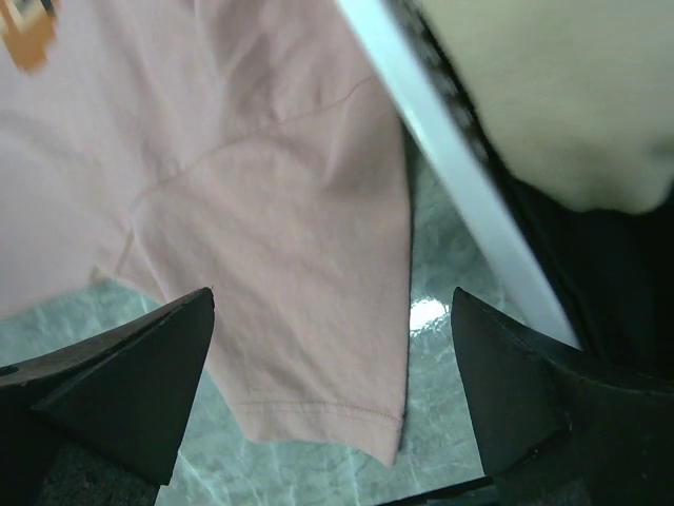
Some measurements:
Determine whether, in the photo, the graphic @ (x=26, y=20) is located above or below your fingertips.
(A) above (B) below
A
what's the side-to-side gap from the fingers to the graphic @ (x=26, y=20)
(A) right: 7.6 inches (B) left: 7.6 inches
B
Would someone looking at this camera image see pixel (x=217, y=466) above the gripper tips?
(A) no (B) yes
A
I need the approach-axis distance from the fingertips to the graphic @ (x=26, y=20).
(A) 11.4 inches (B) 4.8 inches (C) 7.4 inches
C
